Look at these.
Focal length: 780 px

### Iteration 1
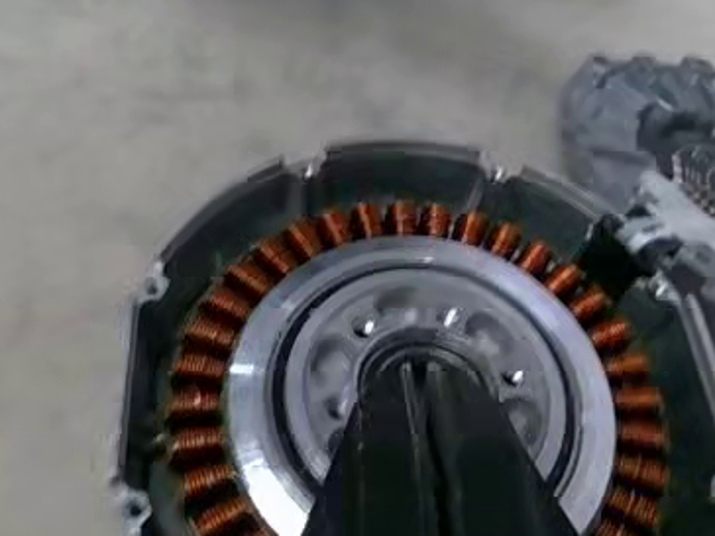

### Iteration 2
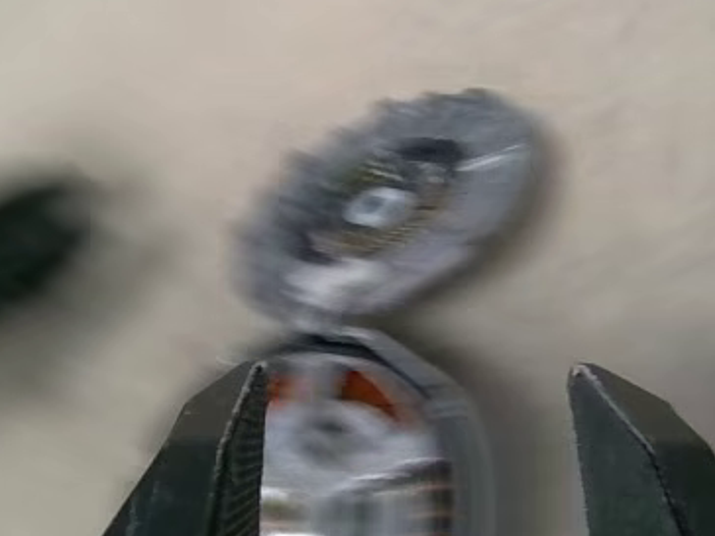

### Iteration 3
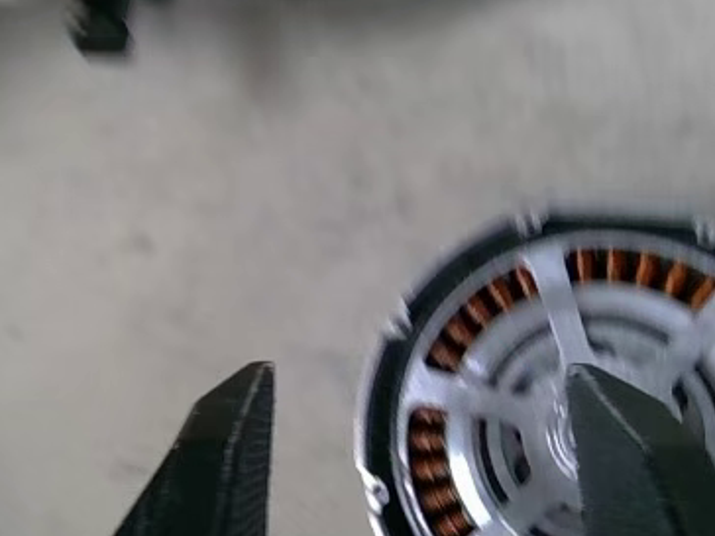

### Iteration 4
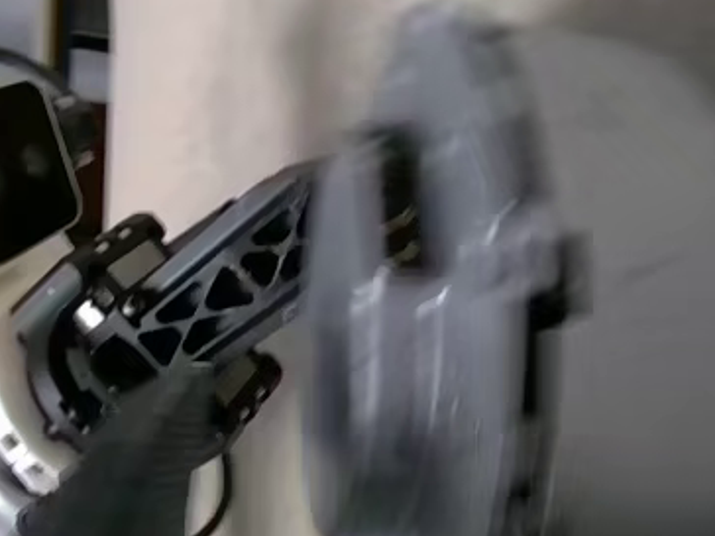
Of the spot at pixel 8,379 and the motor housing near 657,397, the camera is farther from the spot at pixel 8,379.
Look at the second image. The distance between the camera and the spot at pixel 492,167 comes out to 18.8 centimeters.
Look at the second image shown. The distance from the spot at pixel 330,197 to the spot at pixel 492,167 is 4.2 centimeters.
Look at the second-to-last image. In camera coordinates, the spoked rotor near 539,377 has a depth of 14.2 centimeters.
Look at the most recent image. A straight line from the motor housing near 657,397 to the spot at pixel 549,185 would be 2.0 centimeters long.
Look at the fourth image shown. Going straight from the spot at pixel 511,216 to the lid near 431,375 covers 1.9 centimeters.
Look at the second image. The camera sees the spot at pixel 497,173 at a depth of 18.7 centimeters.
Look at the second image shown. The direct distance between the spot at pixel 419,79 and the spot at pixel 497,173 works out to 5.5 centimeters.
